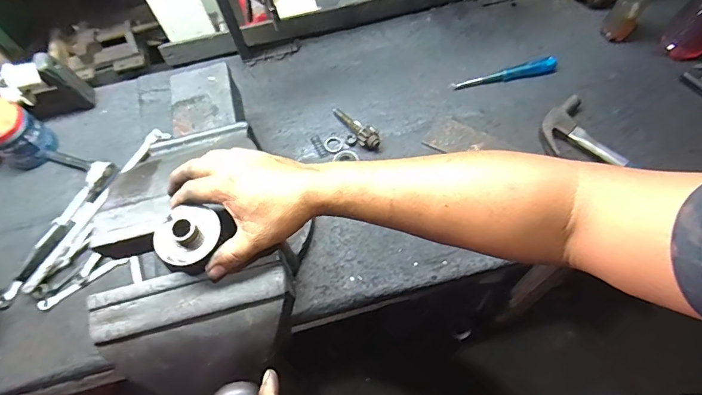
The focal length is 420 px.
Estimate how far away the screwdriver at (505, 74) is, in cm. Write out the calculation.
Edges: (454, 90), (557, 62)
Actual size across the view ≈ 20.8 cm
Apparent size = √((557 − 454)² + (90 − 62)²) = 107 px
Distance from the camera = focal length × actual size / apparent size = 420 × 20.8 / 107 = 81.6 cm
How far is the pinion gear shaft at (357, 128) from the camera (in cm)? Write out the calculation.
Edges: (332, 112), (380, 139)
Actual size across the view ≈ 10.4 cm
Apparent size = √((380 − 332)² + (139 − 112)²) = 55 px
Distance from the camera = focal length × actual size / apparent size = 420 × 10.4 / 55 = 79.4 cm
